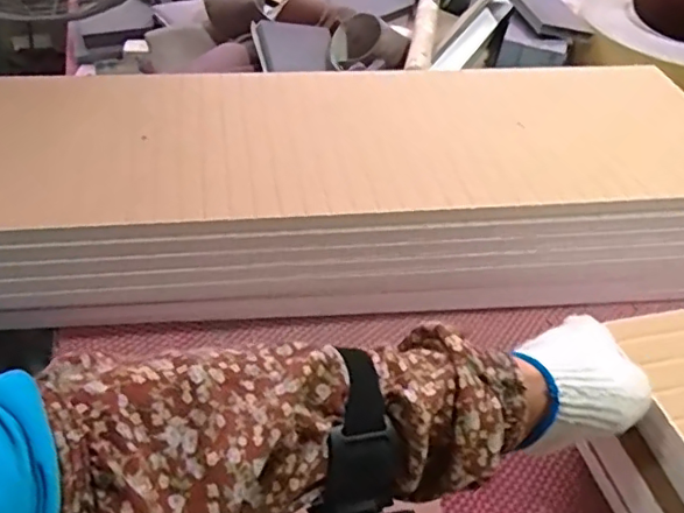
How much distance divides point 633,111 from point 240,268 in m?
0.46

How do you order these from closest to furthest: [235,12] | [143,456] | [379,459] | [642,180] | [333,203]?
1. [143,456]
2. [379,459]
3. [333,203]
4. [642,180]
5. [235,12]

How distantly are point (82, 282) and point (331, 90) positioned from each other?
11.98 inches

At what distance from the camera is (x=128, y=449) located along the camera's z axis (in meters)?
0.27

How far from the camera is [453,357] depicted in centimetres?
34.8

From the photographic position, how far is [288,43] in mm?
740

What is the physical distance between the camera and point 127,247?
1.643 feet

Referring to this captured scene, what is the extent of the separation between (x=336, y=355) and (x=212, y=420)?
7.0 centimetres

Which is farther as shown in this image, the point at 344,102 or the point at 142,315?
the point at 344,102

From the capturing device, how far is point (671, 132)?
0.70 metres

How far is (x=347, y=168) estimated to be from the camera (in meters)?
0.58

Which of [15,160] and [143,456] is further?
[15,160]

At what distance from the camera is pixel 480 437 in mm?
340

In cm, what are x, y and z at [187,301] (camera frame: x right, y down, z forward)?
(-13.4, 3.8, 55.9)

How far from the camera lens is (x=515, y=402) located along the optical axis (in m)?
0.36

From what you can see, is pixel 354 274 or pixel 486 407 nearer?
pixel 486 407

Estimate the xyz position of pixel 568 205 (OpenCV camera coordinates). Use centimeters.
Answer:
(18.9, -4.4, 55.5)

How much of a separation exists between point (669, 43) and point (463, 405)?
25.54 inches

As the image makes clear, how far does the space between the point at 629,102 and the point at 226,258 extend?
475mm

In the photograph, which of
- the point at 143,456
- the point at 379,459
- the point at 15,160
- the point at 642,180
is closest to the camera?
the point at 143,456

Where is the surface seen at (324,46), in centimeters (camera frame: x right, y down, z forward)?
(-2.1, -25.3, 75.9)

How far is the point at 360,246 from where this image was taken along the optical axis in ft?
1.77

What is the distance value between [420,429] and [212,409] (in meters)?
0.10
